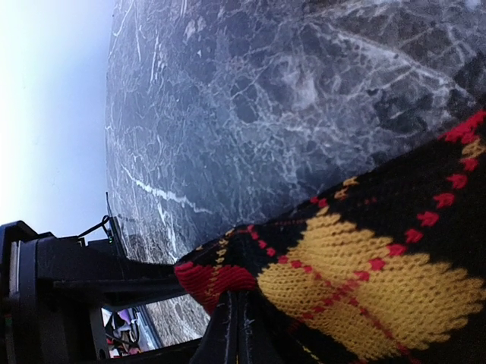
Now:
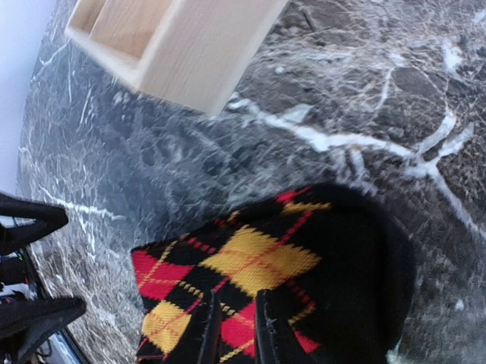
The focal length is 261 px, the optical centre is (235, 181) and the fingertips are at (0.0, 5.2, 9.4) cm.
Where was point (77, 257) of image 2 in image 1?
[159, 254]
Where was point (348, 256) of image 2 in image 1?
out of view
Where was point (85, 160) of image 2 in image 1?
[158, 128]
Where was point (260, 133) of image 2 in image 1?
out of view
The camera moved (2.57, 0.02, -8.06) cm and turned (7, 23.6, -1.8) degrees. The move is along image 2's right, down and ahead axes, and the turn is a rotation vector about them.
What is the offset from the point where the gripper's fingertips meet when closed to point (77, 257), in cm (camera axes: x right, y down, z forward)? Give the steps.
Match in image 1: (159, 254)
Lens distortion: too large to triangulate
Depth by eye ≈ 24.2 cm
Right of the camera ≈ -17.4 cm
Down from the camera ≈ 8.3 cm
Offset = (right, down, depth) - fingertips = (-17.4, 8.3, 24.2) - (0.0, 5.2, 9.4) = (-17.4, 3.1, 14.8) cm
Between the fingers? no
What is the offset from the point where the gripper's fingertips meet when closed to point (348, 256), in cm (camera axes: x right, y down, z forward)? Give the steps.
Match in image 1: out of view, so can't triangulate
Depth by eye ≈ 9.0 cm
Right of the camera ≈ 4.3 cm
Down from the camera ≈ 2.8 cm
Offset = (right, down, depth) - fingertips = (4.3, 2.8, 9.0) - (0.0, 5.2, 9.4) = (4.3, -2.4, -0.4) cm
Between the fingers? no
